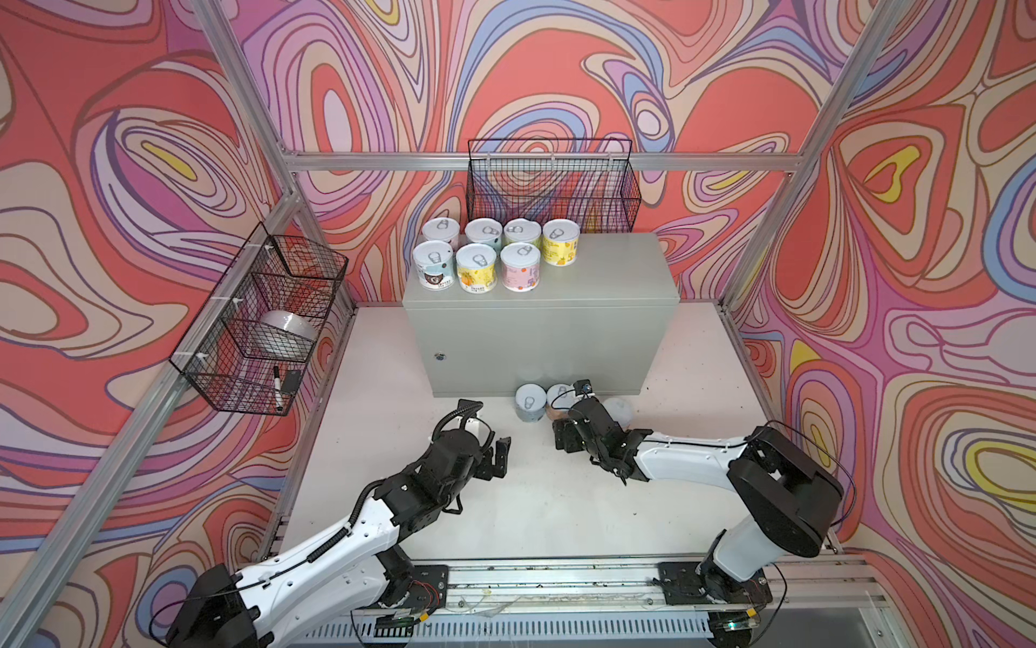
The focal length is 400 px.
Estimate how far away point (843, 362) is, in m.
0.822
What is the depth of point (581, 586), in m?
0.764
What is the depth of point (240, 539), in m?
0.780
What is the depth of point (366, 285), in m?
1.221
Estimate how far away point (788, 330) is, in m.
0.992
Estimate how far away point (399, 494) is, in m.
0.574
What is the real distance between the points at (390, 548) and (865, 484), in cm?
90.4
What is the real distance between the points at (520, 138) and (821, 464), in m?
1.008
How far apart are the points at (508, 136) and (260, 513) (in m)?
0.988
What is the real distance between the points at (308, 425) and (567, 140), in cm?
95.3
